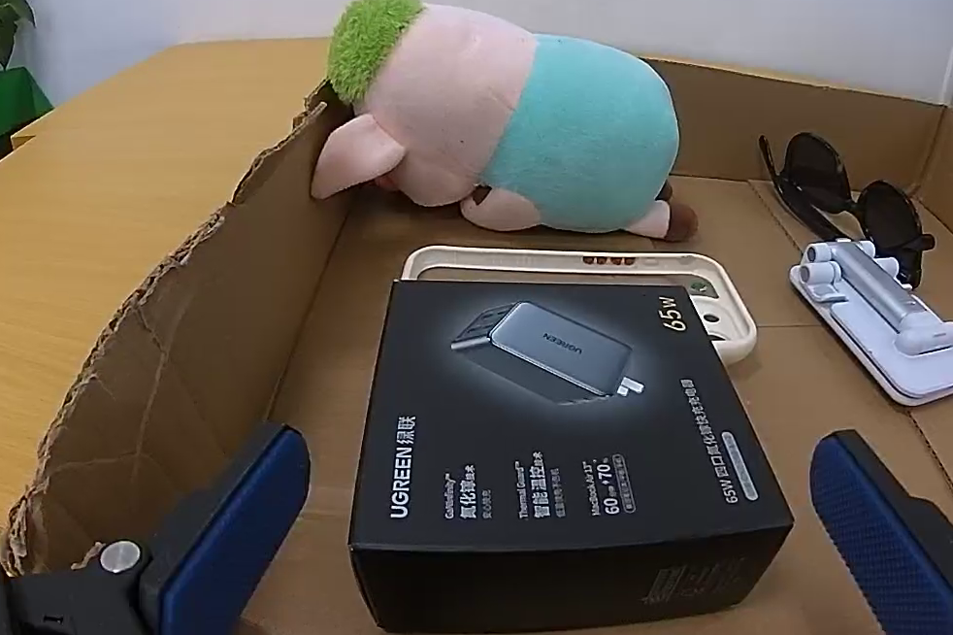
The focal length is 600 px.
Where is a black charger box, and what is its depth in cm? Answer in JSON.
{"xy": [565, 464], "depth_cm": 13.2}
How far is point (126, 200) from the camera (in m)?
0.322
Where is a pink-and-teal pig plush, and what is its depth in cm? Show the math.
Position in the image: (516, 126)
Edges: (335, 91), (677, 154)
Apparent size = sqrt((677 - 335)^2 + (154 - 91)^2) = 348 px
Physical size ≈ 16.8 cm
Depth = focal length * physical size / apparent size = 600 * 16.8 / 348 = 29.0 cm
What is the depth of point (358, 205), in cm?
32.1
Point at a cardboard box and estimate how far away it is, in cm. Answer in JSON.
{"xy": [263, 316], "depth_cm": 19.4}
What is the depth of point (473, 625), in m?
0.129
